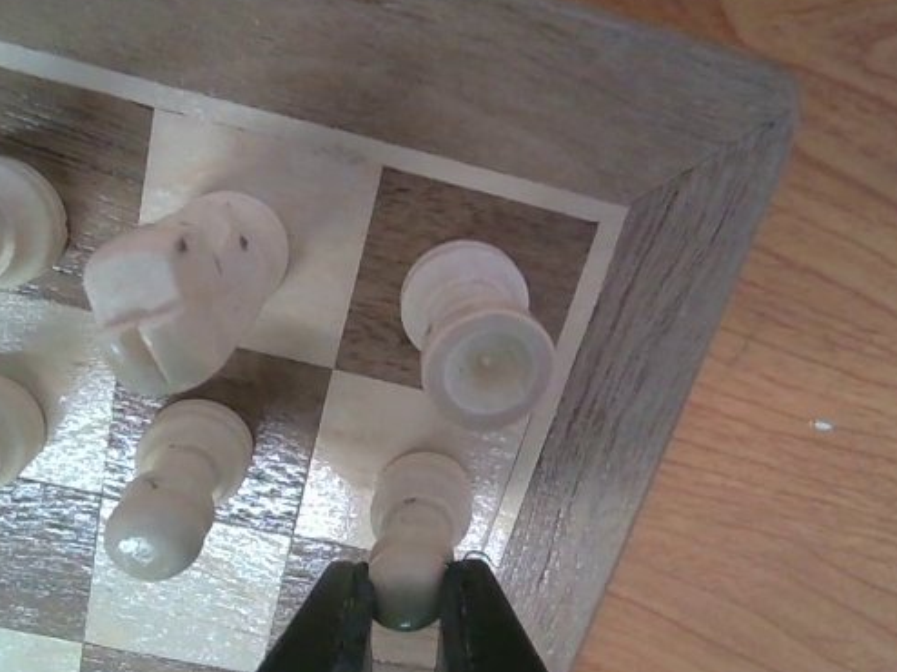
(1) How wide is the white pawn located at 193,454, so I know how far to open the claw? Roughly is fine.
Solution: about 11 millimetres
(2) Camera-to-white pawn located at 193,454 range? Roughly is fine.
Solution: about 96 millimetres
